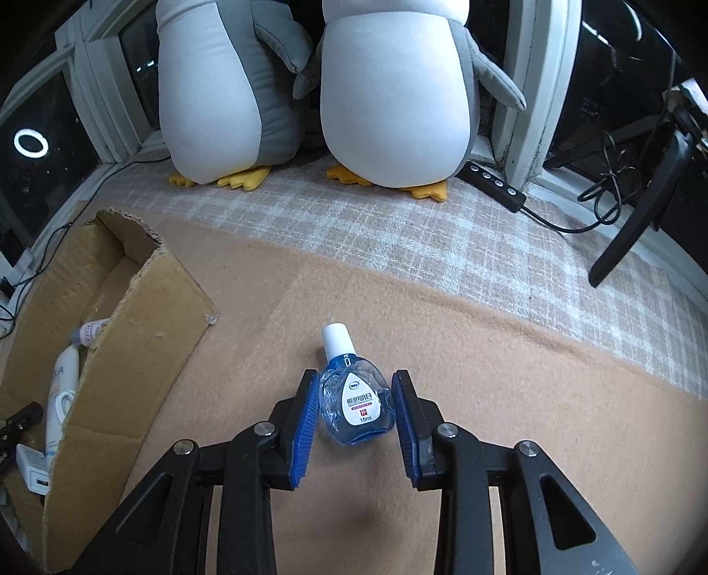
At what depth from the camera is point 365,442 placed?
0.119 meters

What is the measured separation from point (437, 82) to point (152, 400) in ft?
0.839

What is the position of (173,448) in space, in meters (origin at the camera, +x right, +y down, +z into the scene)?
(-0.056, 0.044, 0.062)

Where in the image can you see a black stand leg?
(633, 221)

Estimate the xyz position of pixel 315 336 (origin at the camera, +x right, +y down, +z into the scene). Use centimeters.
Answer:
(-2.2, 1.6, 14.9)

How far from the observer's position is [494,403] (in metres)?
0.123

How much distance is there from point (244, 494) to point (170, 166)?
432 mm

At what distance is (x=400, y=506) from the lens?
102mm

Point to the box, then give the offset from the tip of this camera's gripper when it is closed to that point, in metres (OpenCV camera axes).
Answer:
(124, 336), offset (-0.106, -0.023, -0.039)

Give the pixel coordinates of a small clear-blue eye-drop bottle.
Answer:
(357, 405)

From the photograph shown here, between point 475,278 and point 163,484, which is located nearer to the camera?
point 163,484

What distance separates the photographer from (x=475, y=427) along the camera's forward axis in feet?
0.388

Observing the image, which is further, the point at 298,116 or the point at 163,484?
the point at 298,116

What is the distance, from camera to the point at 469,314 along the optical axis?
0.149m

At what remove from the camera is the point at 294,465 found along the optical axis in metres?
0.067

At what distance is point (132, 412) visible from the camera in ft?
0.334

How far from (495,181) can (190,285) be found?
9.80 inches

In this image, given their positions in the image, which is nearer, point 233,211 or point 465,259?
point 465,259

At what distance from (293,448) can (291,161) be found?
0.270 m

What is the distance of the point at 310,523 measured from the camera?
0.099 meters
